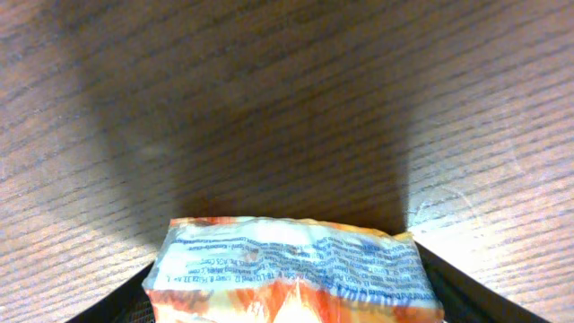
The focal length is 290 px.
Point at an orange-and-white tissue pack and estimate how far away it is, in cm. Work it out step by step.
Position in the image: (246, 269)
Edge pixels: (152, 270), (423, 270)
Size in the image = 423 − 152 = 271 px
Real size ≈ 7.0 cm
Distance = focal length × real size / size in the image = 290 × 7.0 / 271 = 7.5 cm
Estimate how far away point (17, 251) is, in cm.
9.5
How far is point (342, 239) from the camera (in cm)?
8.2
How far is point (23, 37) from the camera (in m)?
0.065
